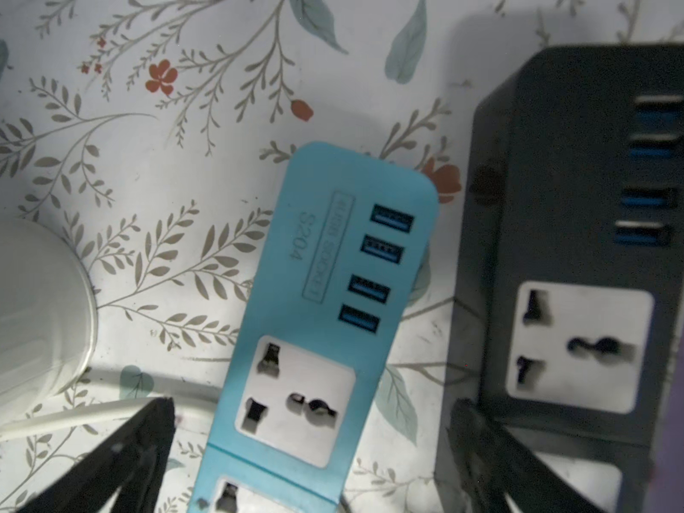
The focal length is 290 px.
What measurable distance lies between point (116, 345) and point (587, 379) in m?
0.186

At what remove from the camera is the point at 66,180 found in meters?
0.124

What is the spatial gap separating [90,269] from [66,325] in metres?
0.026

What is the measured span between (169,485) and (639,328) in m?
0.199

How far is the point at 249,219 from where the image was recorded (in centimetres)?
12.0

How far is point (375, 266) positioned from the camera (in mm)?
90

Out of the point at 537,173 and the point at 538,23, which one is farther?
the point at 538,23

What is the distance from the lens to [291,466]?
0.096 metres

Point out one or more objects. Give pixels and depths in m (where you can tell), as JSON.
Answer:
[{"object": "stiff blue power strip", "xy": [317, 289], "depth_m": 0.091}, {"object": "limp cord", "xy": [63, 417]}]

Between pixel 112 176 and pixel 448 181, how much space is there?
147mm

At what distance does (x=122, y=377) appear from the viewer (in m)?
0.134

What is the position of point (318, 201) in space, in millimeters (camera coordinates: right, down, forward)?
(-8, -16, 89)

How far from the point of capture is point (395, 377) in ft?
0.407

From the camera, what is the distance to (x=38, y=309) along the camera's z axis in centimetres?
10.4

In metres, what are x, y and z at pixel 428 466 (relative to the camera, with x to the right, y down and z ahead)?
(0.036, 0.083, 0.128)

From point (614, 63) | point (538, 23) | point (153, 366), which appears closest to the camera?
point (614, 63)

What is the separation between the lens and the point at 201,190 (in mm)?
120

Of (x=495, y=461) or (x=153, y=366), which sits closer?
(x=495, y=461)
